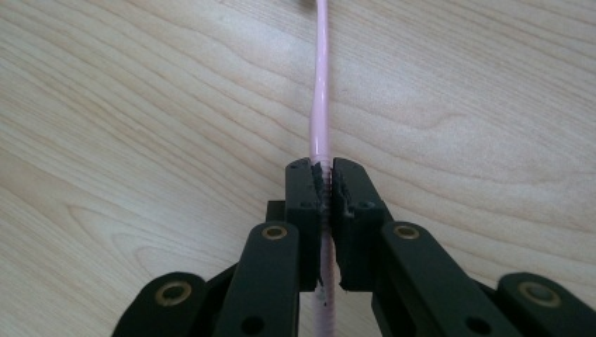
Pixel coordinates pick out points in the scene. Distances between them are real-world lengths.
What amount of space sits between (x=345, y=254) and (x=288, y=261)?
23 mm

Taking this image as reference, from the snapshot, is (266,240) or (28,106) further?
(28,106)

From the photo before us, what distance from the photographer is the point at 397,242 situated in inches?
2.66

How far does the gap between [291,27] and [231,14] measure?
31mm

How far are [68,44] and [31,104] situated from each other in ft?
0.13

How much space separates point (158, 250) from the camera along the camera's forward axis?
15.5cm

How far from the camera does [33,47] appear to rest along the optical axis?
16.6 cm

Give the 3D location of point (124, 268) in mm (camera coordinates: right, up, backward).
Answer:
(-90, -53, -159)

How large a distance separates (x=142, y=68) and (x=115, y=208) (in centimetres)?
7.4

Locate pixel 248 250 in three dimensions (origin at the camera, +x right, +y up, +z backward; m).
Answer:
(-0.010, -0.017, -0.065)

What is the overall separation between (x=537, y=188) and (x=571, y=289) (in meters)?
0.04

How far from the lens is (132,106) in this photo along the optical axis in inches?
6.15

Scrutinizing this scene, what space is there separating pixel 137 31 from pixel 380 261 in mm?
160

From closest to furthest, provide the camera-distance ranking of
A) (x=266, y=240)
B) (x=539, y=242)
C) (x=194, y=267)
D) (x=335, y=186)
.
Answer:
(x=266, y=240)
(x=335, y=186)
(x=539, y=242)
(x=194, y=267)

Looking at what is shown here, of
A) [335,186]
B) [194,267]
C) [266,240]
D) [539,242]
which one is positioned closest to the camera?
[266,240]

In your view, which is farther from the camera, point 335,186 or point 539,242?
point 539,242

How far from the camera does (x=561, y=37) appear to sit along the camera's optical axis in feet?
0.40

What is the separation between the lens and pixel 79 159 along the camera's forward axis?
16.2 centimetres

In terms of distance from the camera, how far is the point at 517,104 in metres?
0.13

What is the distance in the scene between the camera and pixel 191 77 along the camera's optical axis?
150 millimetres

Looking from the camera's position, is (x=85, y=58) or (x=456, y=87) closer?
(x=456, y=87)

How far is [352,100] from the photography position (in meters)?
0.14

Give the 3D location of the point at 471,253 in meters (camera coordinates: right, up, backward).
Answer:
(0.075, -0.037, -0.130)
